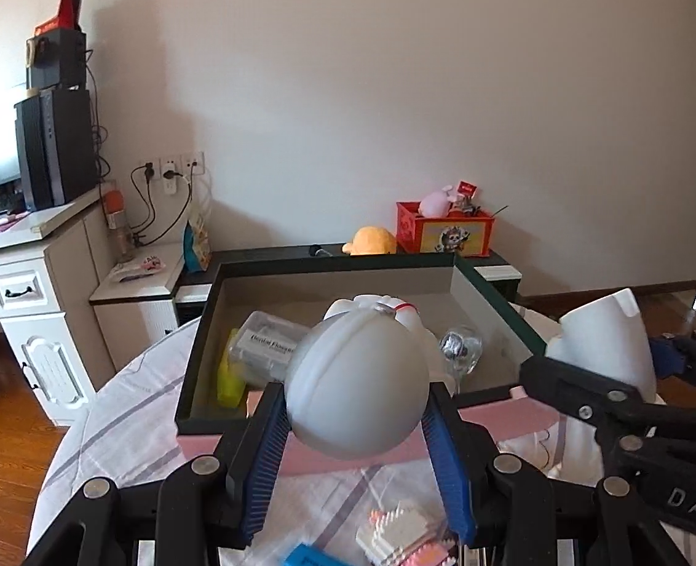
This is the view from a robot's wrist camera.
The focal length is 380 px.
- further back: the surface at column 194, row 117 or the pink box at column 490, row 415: The surface at column 194, row 117.
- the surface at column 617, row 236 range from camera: 1.8 m.
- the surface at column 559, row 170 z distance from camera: 1.6 m.
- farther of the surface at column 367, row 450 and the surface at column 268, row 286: The surface at column 268, row 286.
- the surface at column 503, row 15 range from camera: 1.2 m.
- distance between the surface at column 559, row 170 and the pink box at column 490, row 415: 1.7 m.
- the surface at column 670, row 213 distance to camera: 1.8 m.
